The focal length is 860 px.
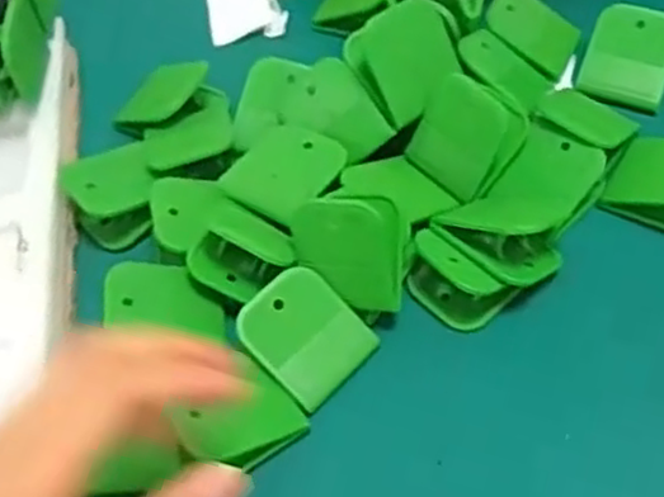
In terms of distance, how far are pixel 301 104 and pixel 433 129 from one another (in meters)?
0.07

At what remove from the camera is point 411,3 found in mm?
434

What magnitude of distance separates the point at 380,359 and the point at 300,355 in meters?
0.04

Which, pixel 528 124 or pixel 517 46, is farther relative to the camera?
pixel 517 46

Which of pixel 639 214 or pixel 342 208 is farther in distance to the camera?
pixel 639 214

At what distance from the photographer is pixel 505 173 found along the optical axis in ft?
1.42

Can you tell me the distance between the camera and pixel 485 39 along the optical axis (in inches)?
18.54

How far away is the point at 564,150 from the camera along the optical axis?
16.72 inches

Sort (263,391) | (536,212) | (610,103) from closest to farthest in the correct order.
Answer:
(263,391)
(536,212)
(610,103)

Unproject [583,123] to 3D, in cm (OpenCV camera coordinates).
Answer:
(12.9, -6.5, 43.4)

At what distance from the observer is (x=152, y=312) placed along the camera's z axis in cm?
41.1

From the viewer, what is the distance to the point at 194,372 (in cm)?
28.0

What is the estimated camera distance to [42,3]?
0.51 metres

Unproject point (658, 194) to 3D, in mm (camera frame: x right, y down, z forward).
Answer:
(164, -27, 419)

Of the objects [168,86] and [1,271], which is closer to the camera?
[1,271]

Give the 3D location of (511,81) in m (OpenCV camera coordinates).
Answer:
(0.099, -0.093, 0.470)

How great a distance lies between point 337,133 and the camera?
446 millimetres

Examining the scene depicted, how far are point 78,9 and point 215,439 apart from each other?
0.69 meters

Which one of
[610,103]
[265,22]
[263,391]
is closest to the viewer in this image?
[263,391]

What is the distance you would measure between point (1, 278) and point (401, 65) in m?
0.22

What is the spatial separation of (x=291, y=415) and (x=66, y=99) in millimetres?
236

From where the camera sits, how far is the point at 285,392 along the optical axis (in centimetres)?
38.3

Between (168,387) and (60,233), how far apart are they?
19.8cm
